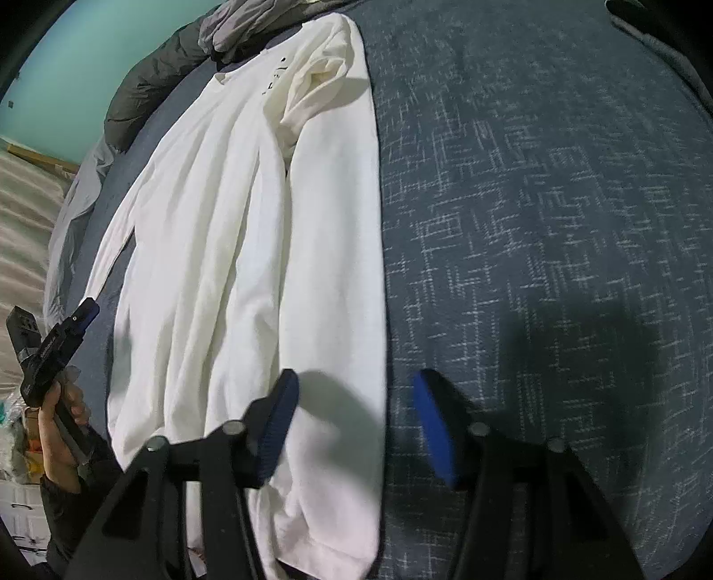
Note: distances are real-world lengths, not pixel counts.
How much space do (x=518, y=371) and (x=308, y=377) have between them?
0.321ft

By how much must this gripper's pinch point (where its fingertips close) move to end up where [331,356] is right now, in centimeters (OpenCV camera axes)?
(-1.3, -1.1, 0.4)

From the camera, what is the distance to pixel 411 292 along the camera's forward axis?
12.7 cm

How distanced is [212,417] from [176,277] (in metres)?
0.138

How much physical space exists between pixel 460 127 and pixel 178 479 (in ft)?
0.710

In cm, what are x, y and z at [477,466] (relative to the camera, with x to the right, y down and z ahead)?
(3.4, 4.6, 6.3)

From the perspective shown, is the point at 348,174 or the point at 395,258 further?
the point at 348,174

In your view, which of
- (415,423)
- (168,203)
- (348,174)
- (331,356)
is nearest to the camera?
(415,423)

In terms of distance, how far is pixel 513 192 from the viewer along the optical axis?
0.364ft

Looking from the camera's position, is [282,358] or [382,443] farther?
[282,358]

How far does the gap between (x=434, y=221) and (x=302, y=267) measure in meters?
0.076

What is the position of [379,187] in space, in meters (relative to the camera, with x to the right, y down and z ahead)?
(0.013, -0.069, 0.151)

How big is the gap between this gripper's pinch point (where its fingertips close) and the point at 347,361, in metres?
0.011

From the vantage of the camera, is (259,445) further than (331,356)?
No

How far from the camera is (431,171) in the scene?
0.446ft

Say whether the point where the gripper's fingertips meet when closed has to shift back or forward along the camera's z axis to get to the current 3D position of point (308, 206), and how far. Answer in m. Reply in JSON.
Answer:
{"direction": "forward", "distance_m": 0.034}

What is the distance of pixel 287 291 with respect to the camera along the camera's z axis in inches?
6.01

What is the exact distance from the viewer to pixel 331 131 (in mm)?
173

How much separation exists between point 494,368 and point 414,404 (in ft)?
0.124

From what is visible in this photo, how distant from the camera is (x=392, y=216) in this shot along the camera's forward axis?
0.142 metres

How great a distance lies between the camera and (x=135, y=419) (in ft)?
0.620

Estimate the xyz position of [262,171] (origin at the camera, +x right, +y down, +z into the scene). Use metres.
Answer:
(-0.075, -0.106, 0.193)

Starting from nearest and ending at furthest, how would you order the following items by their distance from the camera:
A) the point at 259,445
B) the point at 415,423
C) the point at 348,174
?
1. the point at 259,445
2. the point at 415,423
3. the point at 348,174

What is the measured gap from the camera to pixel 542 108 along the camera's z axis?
110 millimetres

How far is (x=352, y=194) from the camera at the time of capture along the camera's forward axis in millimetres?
153

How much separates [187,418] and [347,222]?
169mm

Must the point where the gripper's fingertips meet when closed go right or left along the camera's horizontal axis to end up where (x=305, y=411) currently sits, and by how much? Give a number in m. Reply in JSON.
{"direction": "left", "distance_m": 0.027}
